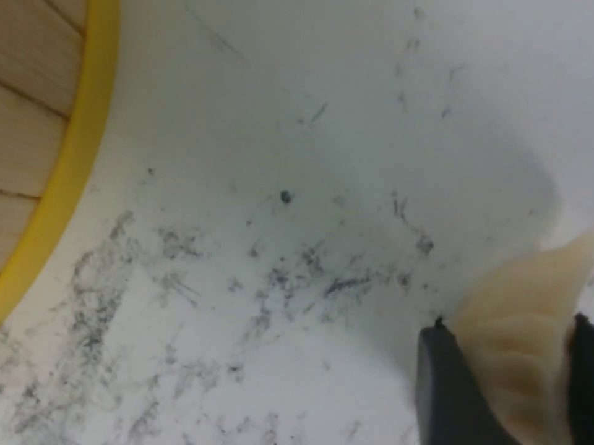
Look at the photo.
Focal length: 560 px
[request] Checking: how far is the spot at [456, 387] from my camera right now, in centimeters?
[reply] 9.0 centimeters.
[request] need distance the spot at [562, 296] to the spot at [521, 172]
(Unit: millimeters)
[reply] roughly 32 millimeters
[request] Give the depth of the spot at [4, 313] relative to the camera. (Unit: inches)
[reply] 5.4 inches from the camera.
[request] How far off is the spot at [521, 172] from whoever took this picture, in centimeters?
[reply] Looks like 13.7 centimeters.
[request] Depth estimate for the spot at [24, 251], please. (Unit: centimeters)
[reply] About 12.9 centimeters.
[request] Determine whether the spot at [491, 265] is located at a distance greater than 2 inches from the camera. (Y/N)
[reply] Y
